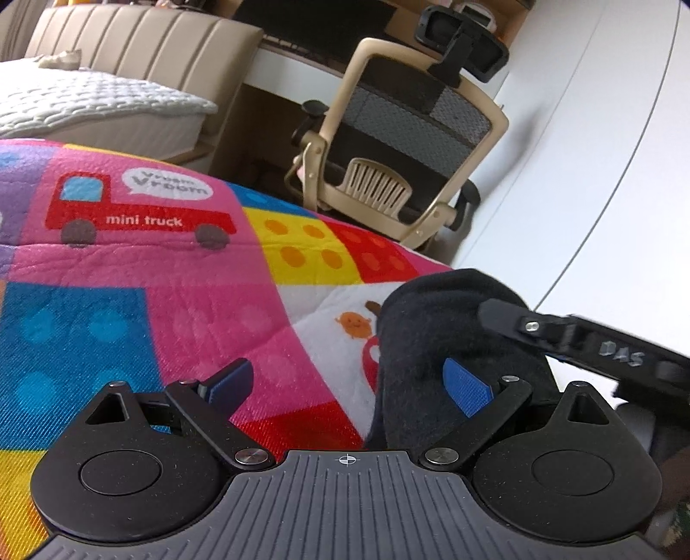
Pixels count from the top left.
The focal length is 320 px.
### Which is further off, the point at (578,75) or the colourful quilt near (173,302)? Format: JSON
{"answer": "point at (578,75)"}

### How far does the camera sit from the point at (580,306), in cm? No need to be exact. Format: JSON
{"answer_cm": 44}

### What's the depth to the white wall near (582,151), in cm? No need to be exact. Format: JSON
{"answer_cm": 53}

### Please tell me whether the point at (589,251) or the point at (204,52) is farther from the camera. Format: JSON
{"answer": "point at (204,52)"}

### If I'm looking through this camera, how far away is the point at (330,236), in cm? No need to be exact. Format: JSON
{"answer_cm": 32}

